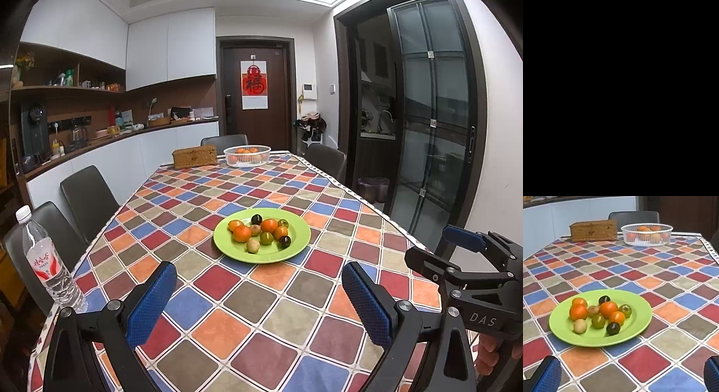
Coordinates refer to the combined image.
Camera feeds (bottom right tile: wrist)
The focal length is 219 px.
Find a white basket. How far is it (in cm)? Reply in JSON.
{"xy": [646, 234], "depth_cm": 98.0}
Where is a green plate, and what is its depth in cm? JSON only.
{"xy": [638, 328], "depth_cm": 41.1}
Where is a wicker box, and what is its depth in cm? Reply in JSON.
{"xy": [594, 231], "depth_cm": 112.0}
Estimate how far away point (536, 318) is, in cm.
48.1
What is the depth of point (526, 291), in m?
0.616
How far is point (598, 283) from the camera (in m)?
0.638
